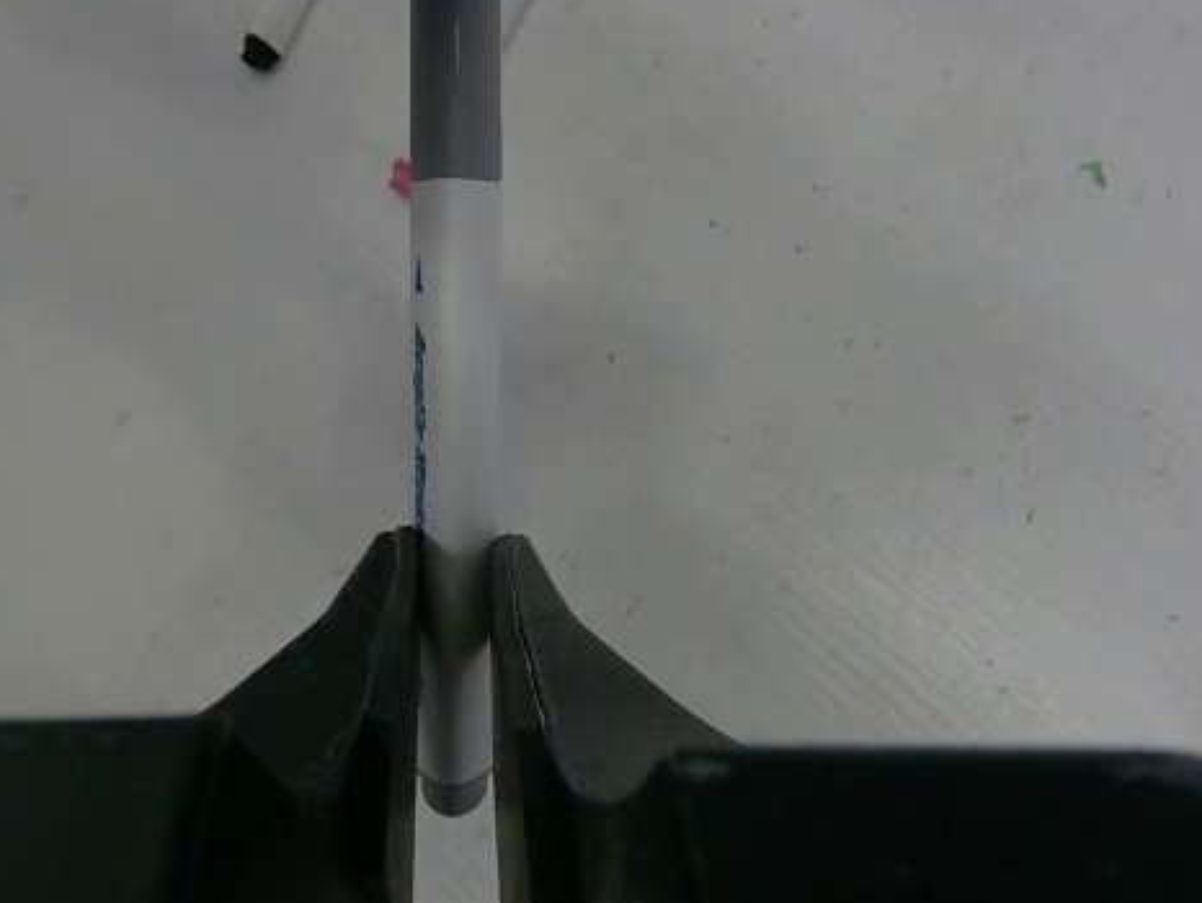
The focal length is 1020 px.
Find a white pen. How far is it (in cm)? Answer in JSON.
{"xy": [455, 388], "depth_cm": 13.8}
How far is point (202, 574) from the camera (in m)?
0.286
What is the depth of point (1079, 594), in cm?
23.2
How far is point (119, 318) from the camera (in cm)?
31.7
